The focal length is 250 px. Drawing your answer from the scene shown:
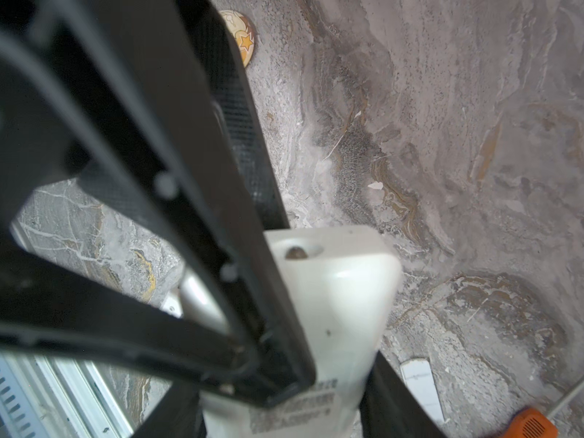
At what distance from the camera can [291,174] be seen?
22.9 cm

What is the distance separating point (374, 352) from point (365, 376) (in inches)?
0.53

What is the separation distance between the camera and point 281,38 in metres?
0.223

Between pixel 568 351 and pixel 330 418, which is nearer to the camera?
pixel 330 418

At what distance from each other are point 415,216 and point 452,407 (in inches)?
6.62

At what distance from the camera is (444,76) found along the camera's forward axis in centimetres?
21.7

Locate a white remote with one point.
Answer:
(334, 303)

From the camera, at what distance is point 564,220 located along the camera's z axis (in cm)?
21.8

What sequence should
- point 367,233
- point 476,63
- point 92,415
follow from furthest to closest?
point 92,415 > point 476,63 > point 367,233

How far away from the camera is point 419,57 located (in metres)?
0.217

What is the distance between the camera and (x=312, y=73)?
0.223 m

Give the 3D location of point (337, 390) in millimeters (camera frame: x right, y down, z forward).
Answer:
(12, 44, 68)

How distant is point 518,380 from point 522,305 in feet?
0.209

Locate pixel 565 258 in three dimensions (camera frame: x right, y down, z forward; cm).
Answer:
(23.2, 3.1, 22.0)

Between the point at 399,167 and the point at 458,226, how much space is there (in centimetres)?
7.2

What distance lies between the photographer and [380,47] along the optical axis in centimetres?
21.8

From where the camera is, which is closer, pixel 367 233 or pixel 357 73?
pixel 367 233

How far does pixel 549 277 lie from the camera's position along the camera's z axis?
0.726 ft
